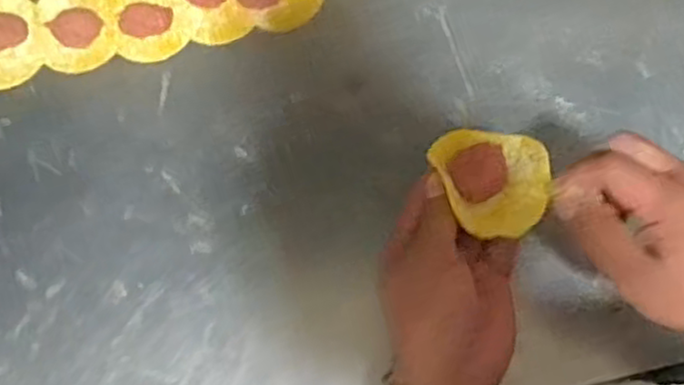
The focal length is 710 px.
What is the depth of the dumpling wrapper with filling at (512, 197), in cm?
45.3
